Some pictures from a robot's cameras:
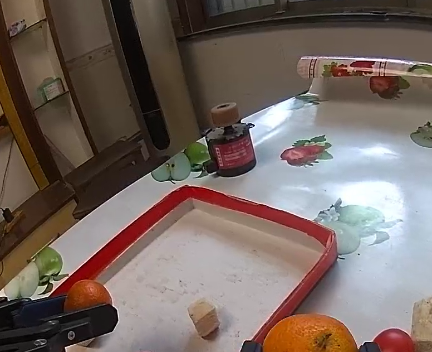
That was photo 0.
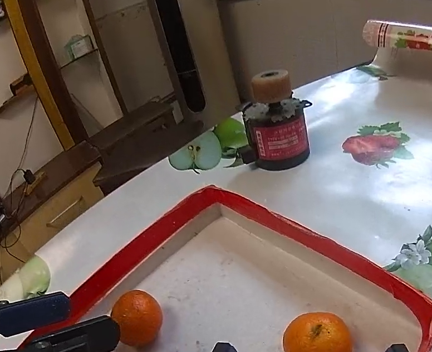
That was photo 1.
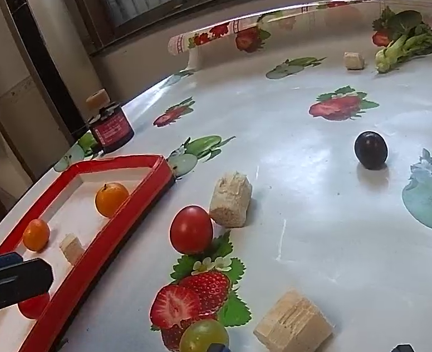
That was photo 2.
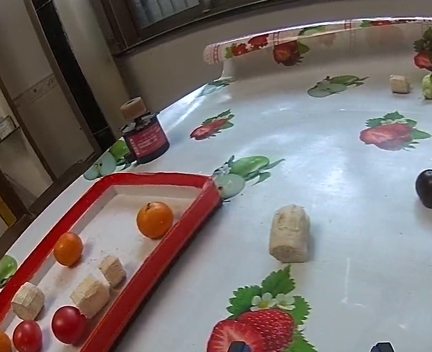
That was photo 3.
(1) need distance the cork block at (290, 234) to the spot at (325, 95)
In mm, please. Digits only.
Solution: 317
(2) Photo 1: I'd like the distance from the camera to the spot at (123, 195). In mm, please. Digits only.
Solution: 345
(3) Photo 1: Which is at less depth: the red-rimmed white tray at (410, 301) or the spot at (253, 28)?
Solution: red-rimmed white tray at (410, 301)
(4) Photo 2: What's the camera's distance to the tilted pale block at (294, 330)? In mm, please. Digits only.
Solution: 142
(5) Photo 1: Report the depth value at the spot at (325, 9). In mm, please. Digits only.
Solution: 1396
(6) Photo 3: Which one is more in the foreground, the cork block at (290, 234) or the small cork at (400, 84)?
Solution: cork block
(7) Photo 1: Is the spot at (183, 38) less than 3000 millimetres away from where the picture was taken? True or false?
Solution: True.
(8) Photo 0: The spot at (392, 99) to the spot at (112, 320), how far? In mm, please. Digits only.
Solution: 547
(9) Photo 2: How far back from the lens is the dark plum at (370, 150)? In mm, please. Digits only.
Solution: 235
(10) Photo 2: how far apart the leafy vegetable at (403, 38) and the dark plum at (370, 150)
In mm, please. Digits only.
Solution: 297
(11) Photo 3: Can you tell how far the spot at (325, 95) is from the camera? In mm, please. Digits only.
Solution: 476
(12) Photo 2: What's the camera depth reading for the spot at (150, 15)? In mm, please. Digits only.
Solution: 1875
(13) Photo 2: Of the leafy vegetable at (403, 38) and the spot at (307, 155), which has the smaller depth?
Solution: spot at (307, 155)
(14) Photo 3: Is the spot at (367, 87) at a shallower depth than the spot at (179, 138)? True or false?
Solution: True.
